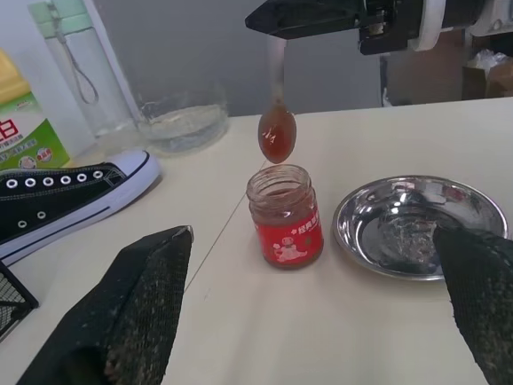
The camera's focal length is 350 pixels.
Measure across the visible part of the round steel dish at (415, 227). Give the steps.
Actual span ≈ 13.9 cm
Endpoints: (333, 227), (507, 227)
Span in the image = 507 - 333 = 174 px
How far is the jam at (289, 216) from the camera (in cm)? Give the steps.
Actual span ≈ 5.3 cm
Endpoints: (254, 223), (317, 211)
Span in the image = √((317 - 254)² + (223 - 211)²) = 64 px
Depth = focal length · actual span / span in the image = 350 · 5.3 / 64 = 29.0 cm
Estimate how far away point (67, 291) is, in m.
0.351
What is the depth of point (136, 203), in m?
0.472
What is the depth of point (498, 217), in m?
0.287
